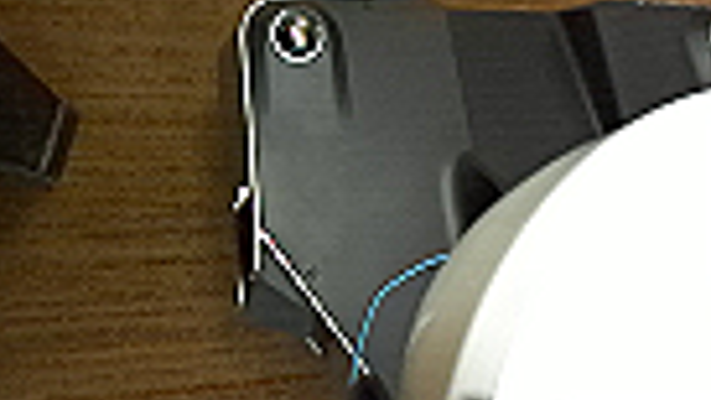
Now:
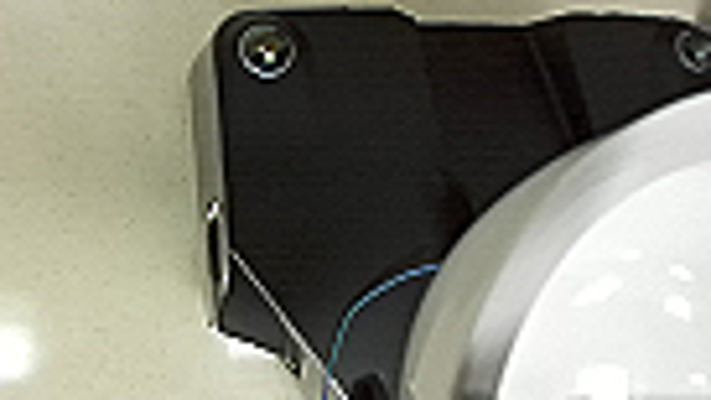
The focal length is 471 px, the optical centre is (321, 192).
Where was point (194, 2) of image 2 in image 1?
hidden
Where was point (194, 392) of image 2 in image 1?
out of view
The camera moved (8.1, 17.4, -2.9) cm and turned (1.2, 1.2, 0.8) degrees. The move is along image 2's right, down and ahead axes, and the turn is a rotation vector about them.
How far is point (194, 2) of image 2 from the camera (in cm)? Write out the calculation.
Match in image 1: hidden, so can't triangulate
Depth ~ 77.2 cm
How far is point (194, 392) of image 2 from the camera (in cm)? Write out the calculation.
Match in image 1: out of view, so can't triangulate
Depth ~ 70.0 cm
